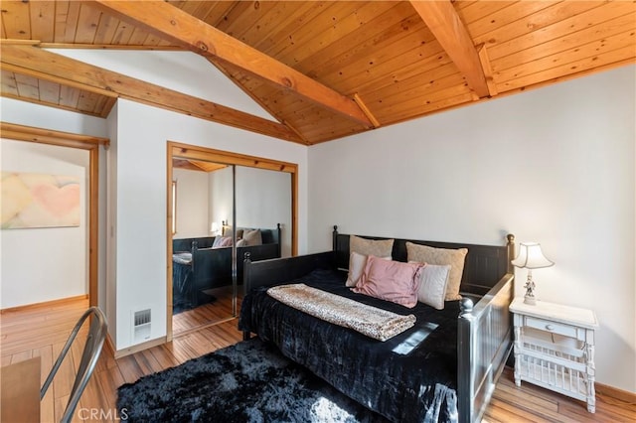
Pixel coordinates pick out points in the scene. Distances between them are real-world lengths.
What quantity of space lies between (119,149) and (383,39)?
254 centimetres

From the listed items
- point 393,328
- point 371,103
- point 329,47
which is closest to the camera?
point 393,328

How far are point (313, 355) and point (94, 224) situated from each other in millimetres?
2832

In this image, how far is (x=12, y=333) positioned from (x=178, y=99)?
122 inches

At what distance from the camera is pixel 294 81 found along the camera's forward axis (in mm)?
2381

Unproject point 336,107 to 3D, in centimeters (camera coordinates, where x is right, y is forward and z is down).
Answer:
(19, 281, -109)

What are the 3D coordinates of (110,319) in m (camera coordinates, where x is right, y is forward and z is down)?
(-2.07, 2.69, 1.08)

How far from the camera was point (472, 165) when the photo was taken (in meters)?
2.62

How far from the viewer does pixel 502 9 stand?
5.82ft

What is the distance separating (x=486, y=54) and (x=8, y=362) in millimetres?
4748

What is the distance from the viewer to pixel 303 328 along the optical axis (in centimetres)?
209

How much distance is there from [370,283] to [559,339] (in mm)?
1504

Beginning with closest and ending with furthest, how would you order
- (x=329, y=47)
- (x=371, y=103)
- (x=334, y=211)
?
(x=329, y=47)
(x=371, y=103)
(x=334, y=211)

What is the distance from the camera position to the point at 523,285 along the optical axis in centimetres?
234

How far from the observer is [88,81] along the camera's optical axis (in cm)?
234

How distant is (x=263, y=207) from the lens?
382 centimetres

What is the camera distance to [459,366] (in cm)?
131

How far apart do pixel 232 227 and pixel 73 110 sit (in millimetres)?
2047

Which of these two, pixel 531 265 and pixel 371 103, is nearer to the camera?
pixel 531 265

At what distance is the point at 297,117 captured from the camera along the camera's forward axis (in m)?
3.67

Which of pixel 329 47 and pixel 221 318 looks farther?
pixel 221 318

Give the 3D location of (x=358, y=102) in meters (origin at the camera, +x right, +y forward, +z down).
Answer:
(0.45, 3.04, -1.23)

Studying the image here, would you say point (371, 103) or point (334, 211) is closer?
point (371, 103)
